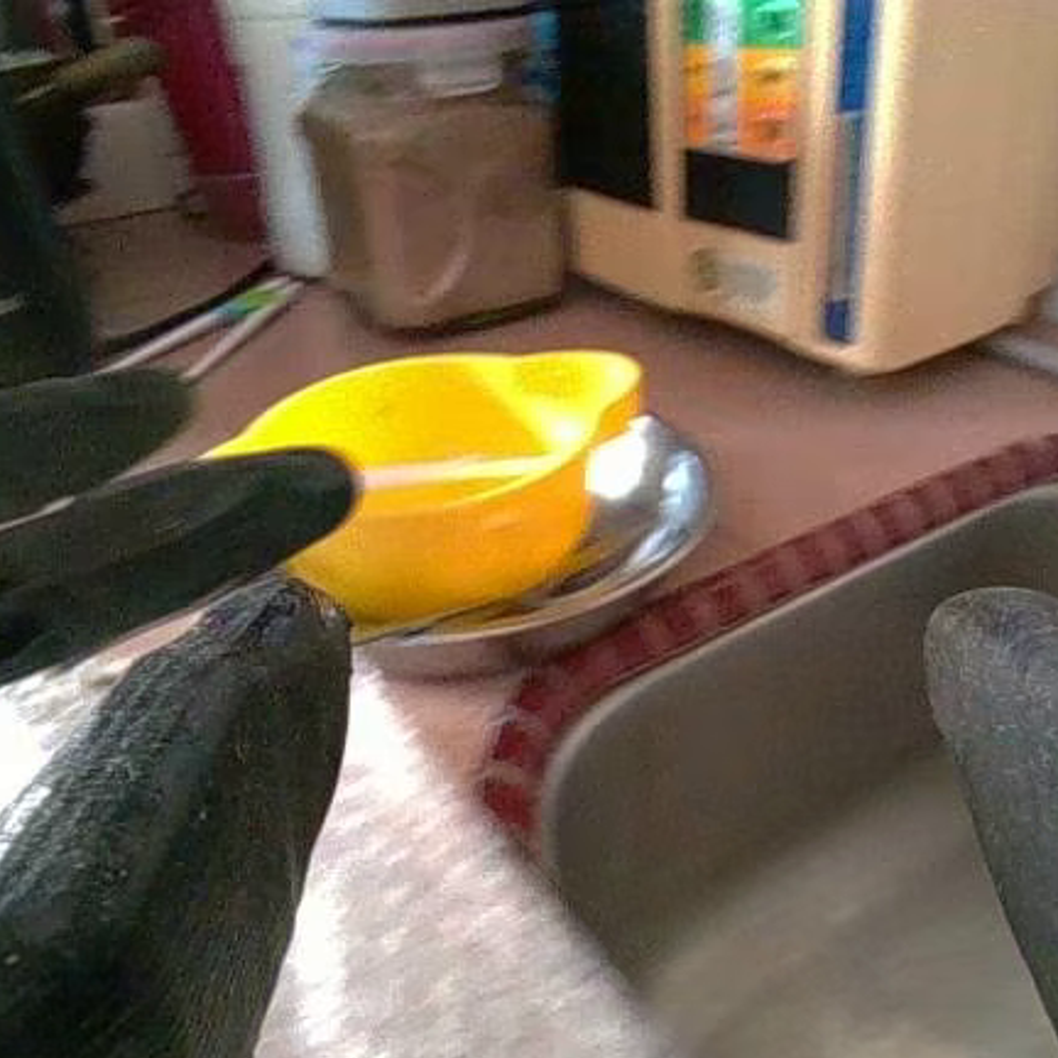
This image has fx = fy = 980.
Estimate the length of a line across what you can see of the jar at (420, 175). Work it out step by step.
True size ~ 12.0 cm
Edge pixels: (319, 184), (551, 165)
Size in pixels = sqrt((551 - 319)**2 + (184 - 165)**2) = 233 px
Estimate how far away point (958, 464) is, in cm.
37.5
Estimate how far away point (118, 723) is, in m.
0.067
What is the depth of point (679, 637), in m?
0.307
